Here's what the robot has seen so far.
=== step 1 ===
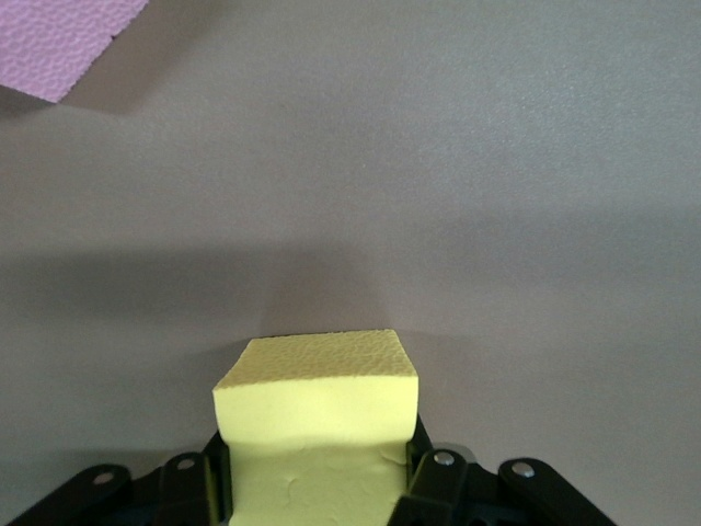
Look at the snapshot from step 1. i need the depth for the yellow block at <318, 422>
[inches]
4.7 in.
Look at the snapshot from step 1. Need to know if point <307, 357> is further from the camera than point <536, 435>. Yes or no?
No.
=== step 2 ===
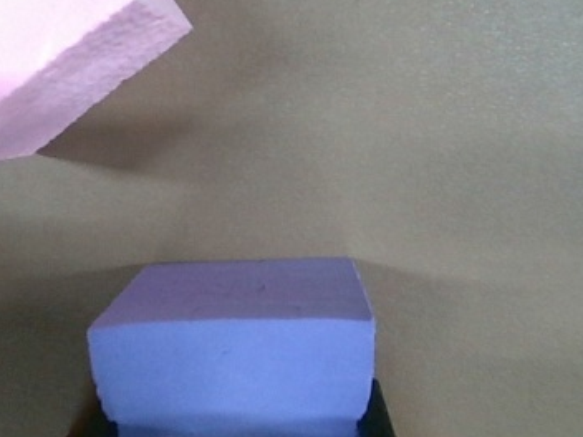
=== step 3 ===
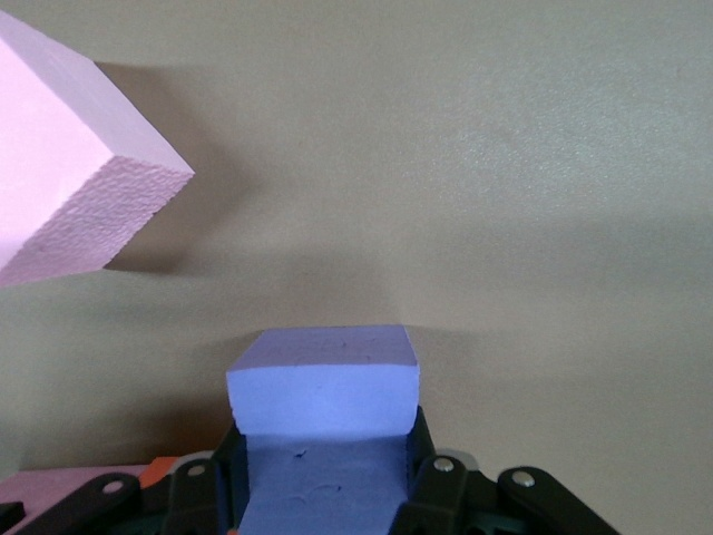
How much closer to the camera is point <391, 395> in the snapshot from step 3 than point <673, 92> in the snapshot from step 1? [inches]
1.4 in.
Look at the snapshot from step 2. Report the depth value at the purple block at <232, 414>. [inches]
5.2 in.
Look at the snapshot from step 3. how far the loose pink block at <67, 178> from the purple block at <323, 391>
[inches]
3.8 in.
